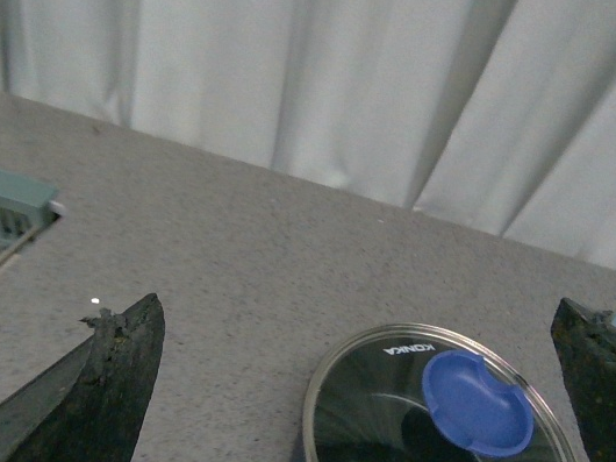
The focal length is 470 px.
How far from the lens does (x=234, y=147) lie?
2.030ft

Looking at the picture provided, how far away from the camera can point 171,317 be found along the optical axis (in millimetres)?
413

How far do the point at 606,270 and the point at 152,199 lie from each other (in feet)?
1.905

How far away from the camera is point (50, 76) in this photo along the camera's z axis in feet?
2.032

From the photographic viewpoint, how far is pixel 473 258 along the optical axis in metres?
0.566

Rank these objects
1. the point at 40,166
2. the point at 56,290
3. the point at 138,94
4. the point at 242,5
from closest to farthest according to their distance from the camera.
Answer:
1. the point at 56,290
2. the point at 242,5
3. the point at 40,166
4. the point at 138,94

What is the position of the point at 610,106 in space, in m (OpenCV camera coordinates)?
(0.313, -0.129, 0.473)

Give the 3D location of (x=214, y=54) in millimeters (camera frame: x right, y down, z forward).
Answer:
(-111, -209, 547)

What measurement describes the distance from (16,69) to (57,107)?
74mm

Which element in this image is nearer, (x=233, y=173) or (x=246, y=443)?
(x=246, y=443)

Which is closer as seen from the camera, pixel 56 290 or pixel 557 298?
pixel 56 290

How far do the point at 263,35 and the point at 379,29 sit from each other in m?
0.130

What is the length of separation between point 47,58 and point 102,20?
103 millimetres

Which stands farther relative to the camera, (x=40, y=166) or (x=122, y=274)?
(x=40, y=166)

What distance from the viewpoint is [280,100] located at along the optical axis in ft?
1.856

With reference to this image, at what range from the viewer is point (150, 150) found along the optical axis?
610mm

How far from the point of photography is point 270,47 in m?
0.526

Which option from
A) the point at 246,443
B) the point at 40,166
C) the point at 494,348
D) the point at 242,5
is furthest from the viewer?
the point at 40,166

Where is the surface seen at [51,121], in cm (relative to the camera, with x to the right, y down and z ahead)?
(-34.5, -14.7, 62.1)

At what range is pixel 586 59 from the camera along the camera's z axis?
47.6 cm

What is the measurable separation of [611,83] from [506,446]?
0.408 metres

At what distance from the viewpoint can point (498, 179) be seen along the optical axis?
1.873 ft

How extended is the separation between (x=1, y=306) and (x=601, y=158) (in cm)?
61.6
